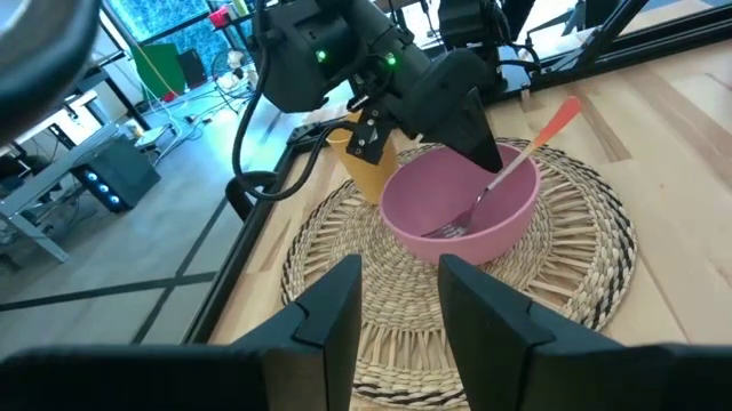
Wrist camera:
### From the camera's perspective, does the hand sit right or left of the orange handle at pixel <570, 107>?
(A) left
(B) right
A

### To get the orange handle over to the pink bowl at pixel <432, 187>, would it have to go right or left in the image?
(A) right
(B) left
B

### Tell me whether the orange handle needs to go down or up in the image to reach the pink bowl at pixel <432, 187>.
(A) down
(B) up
A

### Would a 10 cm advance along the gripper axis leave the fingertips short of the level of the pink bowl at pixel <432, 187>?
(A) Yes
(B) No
A

